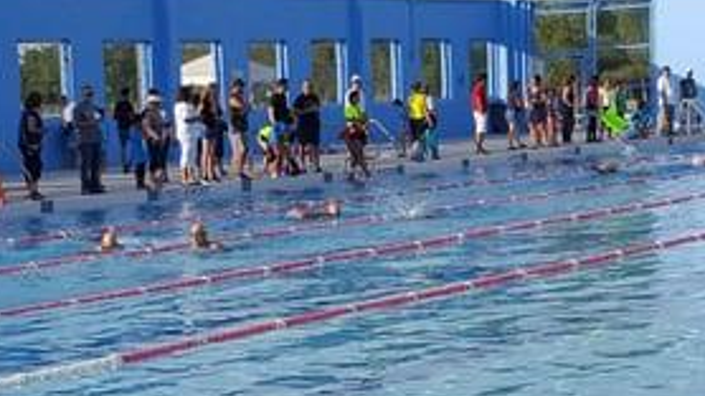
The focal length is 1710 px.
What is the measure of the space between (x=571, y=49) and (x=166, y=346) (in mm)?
28766

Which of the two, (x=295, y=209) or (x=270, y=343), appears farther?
(x=295, y=209)

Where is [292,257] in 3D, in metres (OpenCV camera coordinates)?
(-0.50, 0.50, 14.28)

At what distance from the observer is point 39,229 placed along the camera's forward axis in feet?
58.6

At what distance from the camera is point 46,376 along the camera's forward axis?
28.9 ft

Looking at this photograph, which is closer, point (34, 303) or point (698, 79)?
point (34, 303)

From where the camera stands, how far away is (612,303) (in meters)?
10.8

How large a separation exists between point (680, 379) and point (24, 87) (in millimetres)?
22932

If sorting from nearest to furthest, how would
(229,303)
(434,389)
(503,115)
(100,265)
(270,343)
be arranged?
(434,389) < (270,343) < (229,303) < (100,265) < (503,115)

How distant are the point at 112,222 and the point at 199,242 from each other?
3878 mm

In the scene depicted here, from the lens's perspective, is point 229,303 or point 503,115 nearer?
point 229,303

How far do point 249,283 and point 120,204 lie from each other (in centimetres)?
813

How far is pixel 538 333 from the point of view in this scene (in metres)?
9.74

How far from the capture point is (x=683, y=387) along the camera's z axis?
7884 mm

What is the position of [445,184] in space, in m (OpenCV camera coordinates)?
(1.21, -0.18, 22.58)

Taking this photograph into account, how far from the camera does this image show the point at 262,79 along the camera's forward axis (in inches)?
1354

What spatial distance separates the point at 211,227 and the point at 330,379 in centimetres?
903

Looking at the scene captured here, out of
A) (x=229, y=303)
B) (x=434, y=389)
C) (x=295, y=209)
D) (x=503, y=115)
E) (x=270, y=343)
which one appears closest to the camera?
(x=434, y=389)

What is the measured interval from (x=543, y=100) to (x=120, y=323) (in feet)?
63.8

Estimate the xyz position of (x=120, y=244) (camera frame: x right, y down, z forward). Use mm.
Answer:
(-2117, 426, 15527)

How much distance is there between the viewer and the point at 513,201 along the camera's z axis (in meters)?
19.3

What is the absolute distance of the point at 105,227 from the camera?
58.5ft

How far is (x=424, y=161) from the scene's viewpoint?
25.9 meters
